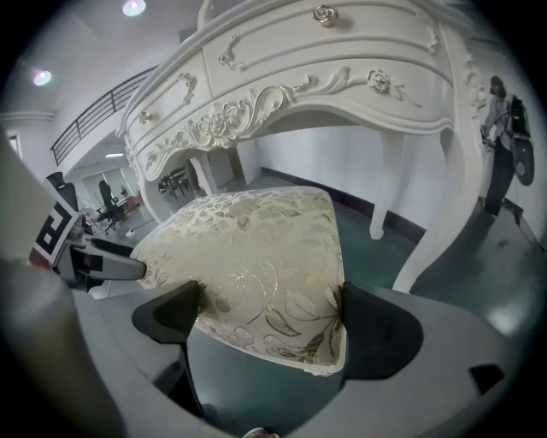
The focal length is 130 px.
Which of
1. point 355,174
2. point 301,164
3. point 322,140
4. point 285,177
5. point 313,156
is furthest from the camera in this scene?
point 285,177

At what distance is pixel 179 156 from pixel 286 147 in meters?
1.260

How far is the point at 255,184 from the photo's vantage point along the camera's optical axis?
1694mm

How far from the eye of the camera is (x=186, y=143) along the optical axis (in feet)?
0.753

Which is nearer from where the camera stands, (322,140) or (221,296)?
(221,296)

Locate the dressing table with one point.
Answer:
[325,77]

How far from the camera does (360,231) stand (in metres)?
0.670

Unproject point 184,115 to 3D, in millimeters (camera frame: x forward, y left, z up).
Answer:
(193, 180, 214)

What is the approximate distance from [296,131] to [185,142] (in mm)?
1159

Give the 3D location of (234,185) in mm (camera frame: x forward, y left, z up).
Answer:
(1910, 566, 523)

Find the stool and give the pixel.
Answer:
(249, 249)

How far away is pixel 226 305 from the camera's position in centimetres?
7.1

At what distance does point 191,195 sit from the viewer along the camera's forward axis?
6.498 feet

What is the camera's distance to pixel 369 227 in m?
0.667

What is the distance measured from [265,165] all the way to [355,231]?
5.388ft

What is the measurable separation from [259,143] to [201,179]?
57.70 inches

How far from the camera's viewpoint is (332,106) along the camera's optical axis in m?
0.125

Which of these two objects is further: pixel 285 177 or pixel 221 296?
pixel 285 177

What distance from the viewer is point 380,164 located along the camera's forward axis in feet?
1.847
